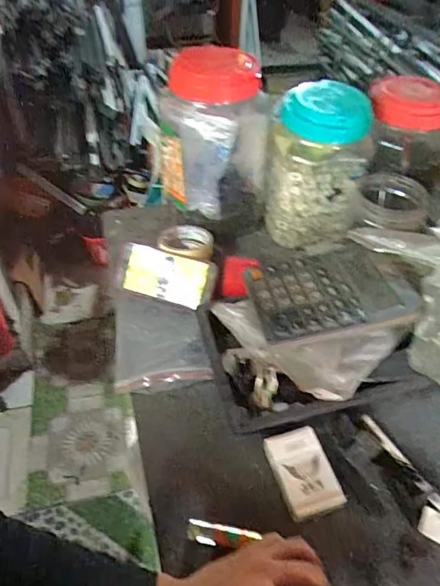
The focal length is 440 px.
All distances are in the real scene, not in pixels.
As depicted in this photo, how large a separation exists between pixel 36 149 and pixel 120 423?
1095mm

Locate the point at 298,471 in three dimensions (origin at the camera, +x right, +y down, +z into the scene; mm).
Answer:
(90, 204, 504)

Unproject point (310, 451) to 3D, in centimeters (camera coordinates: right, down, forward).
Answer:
(10.6, 18.6, 51.8)

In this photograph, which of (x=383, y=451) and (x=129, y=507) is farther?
(x=129, y=507)

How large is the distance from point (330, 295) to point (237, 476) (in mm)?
258

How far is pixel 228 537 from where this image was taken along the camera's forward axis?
1.542 ft

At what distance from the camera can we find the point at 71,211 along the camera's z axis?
6.511 feet

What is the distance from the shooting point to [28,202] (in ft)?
6.63

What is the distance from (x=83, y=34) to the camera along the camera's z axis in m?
1.04

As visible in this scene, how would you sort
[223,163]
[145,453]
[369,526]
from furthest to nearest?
[223,163] → [145,453] → [369,526]

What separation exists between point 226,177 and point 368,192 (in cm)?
23.6

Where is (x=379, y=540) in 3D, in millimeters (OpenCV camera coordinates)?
(172, 268, 477)

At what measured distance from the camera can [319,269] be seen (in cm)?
62.8

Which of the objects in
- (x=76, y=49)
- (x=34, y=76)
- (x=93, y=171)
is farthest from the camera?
(x=93, y=171)

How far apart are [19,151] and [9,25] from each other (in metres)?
0.67

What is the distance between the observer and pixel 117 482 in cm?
154.5

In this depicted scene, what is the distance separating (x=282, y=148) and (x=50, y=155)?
1332 millimetres

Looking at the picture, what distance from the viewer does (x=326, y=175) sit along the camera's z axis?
0.70 m

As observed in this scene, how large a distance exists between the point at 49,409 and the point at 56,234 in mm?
842

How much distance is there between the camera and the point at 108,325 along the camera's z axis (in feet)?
6.49

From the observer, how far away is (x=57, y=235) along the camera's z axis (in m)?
2.09

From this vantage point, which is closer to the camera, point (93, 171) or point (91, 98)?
point (91, 98)

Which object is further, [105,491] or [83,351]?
[83,351]
